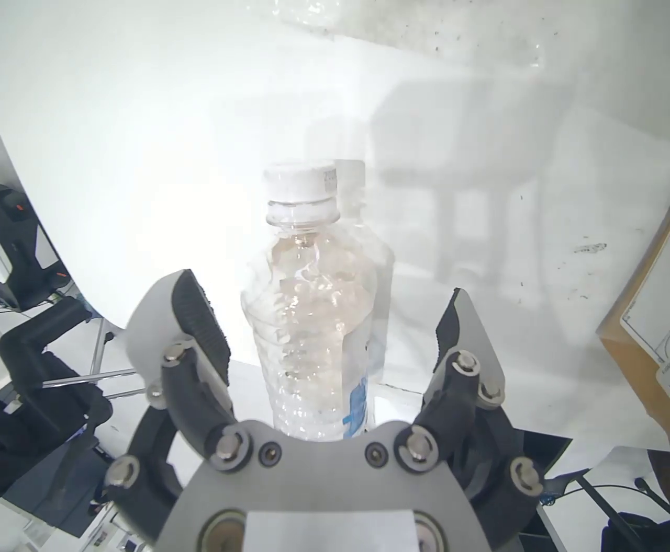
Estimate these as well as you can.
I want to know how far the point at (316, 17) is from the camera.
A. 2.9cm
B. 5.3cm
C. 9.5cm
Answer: C
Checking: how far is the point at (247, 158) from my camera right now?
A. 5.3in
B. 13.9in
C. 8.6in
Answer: A
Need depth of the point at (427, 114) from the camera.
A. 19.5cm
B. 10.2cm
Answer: B
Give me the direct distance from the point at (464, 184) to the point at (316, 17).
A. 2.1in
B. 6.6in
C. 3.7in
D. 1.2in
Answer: C
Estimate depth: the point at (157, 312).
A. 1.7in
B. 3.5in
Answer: B
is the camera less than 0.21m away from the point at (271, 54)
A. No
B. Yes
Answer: B
